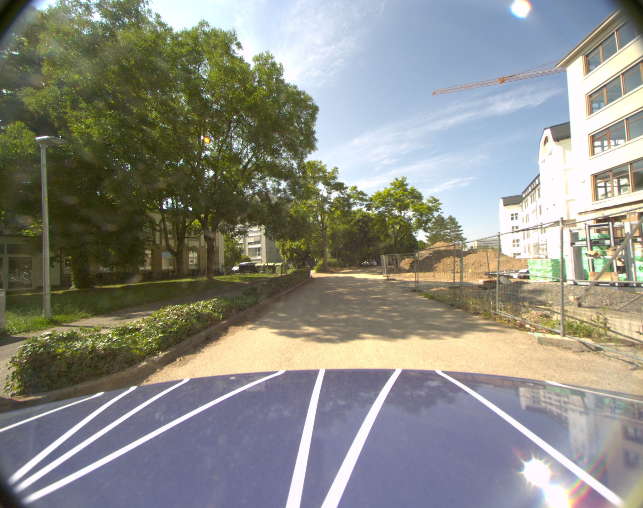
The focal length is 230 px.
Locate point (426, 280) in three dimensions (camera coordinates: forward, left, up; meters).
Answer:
(16.75, -7.70, -1.80)

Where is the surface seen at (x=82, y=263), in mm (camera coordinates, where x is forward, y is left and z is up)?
(10295, 10964, -306)

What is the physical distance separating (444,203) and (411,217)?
12.9ft

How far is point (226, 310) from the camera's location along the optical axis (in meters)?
5.47

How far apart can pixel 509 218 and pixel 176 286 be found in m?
86.6

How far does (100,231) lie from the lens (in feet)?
37.3

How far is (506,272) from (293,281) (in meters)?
15.2

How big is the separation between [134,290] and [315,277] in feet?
47.1

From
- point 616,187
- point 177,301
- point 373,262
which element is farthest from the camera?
point 373,262

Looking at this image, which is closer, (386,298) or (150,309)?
(150,309)

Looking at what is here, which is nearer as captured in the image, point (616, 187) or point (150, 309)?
point (150, 309)

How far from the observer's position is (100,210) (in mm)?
8829

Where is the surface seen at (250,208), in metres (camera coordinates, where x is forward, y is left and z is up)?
(9.13, 2.93, 1.95)

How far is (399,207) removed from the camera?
85.6ft

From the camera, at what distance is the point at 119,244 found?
35.2 feet

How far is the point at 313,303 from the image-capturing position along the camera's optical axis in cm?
886

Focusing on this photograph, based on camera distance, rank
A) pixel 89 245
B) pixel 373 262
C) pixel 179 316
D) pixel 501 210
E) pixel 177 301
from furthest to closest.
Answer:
pixel 501 210
pixel 373 262
pixel 89 245
pixel 177 301
pixel 179 316

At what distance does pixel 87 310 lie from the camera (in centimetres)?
750

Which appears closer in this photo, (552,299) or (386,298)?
(552,299)

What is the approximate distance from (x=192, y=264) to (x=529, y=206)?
77478 millimetres

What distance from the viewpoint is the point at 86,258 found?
981cm

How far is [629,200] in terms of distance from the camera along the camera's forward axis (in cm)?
1816

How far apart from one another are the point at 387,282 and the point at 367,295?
6.14 meters
